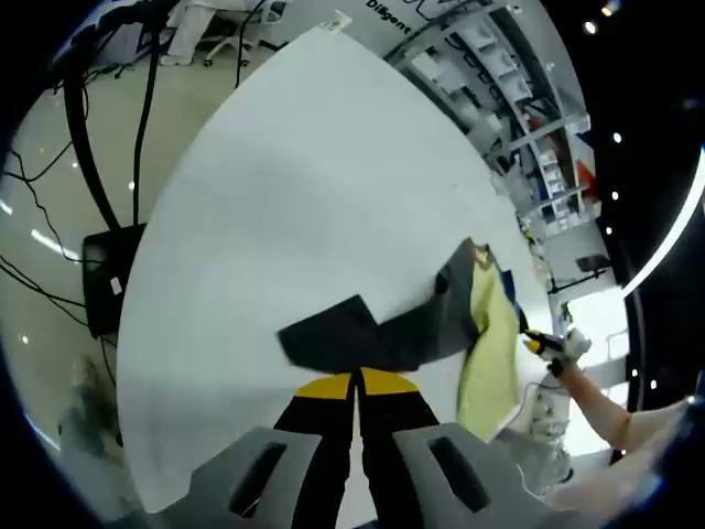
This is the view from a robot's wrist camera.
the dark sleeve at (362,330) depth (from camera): 204 mm
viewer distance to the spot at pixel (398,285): 248 mm
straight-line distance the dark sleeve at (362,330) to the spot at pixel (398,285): 69 mm
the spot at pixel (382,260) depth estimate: 247 mm
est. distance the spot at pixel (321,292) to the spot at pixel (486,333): 301 mm
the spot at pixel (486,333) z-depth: 337 mm
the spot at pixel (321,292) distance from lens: 191 mm
